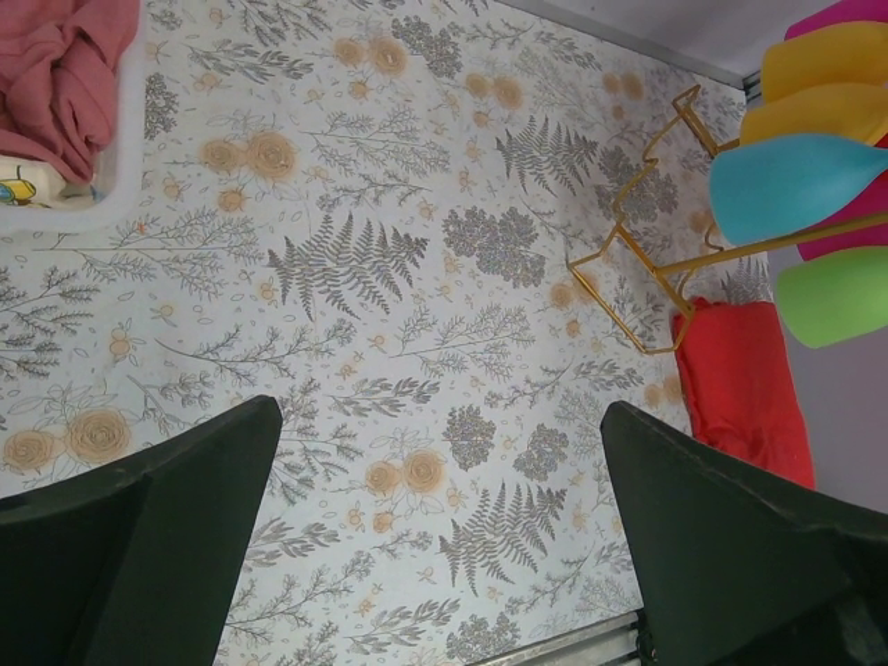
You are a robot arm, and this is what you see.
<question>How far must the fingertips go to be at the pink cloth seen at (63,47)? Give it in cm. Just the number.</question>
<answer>32.4</answer>
